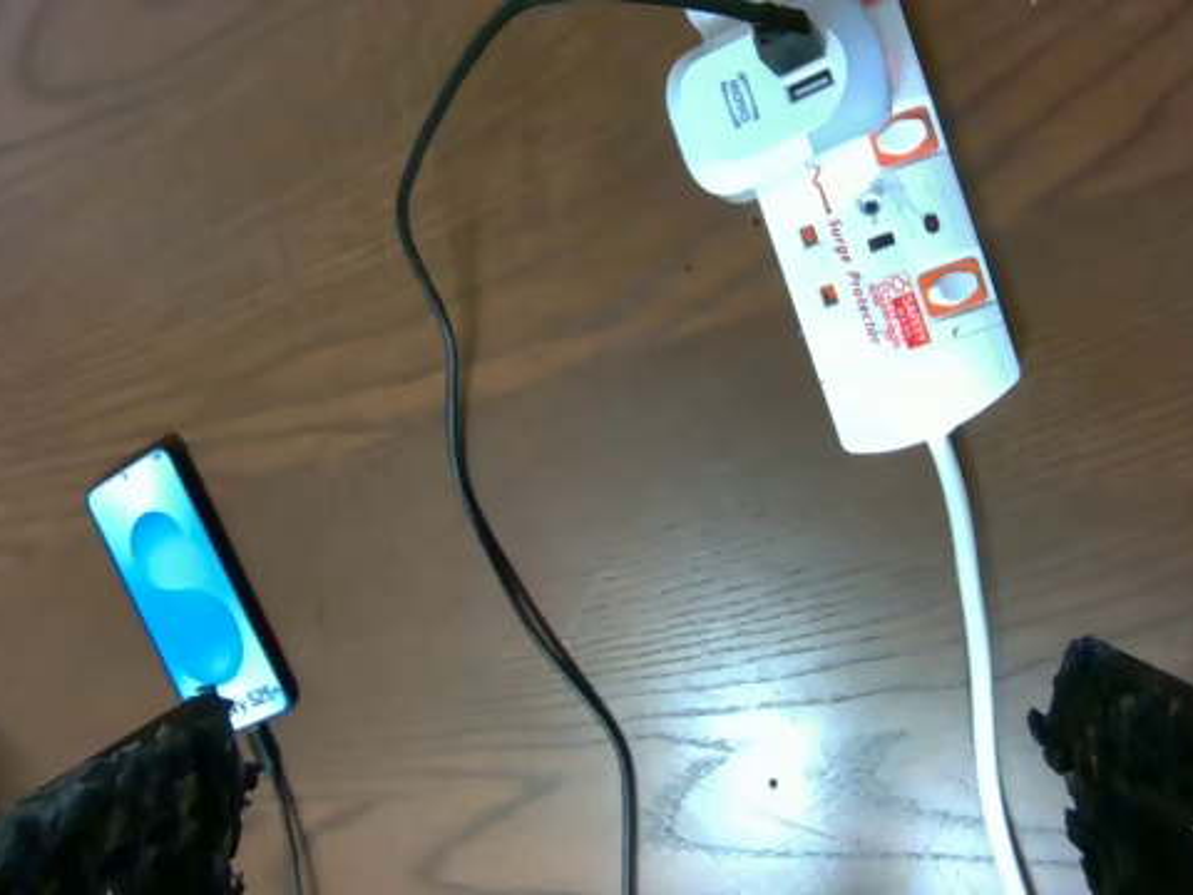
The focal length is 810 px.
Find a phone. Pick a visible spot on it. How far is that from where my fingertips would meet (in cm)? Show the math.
Where the fingertips would meet: at (611, 740), depth ≈ 9.5 cm
Phone: at (150, 505), depth ≈ 43.5 cm
Ahead = object depth - fingertip depth = 43.5 - 9.5 = 34.0 cm
Right of the fingertips ≈ -25.1 cm
Down from the fingertips ≈ -0.1 cm
Distance = sqrt(ahead^2 + right^2 + down^2) = sqrt(34.0^2 + (-25.1)^2 + (-0.1)^2) = 42.3 cm
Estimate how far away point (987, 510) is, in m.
0.304
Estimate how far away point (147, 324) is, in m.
0.428
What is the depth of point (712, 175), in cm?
26.4
